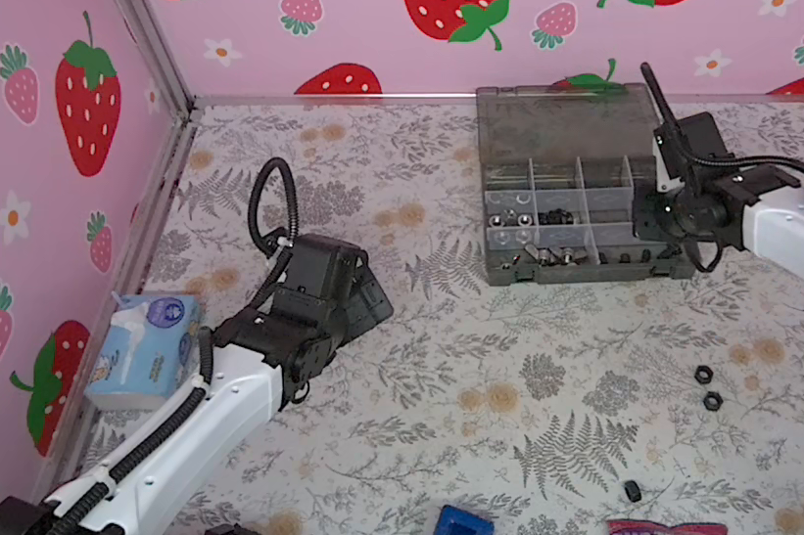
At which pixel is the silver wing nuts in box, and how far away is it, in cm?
(546, 258), 102.0 cm
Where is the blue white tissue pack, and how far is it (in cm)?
(140, 356), 86.7 cm
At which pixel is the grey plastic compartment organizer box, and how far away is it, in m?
(532, 143), 1.170 m
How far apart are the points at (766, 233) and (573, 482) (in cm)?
40.1
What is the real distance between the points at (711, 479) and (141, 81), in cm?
103.3
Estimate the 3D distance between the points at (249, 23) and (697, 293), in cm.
80.4
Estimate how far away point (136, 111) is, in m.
1.147
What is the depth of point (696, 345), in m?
0.948
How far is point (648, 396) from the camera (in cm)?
90.5
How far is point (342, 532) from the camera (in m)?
0.809
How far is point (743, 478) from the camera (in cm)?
84.4
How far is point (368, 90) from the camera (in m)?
1.262
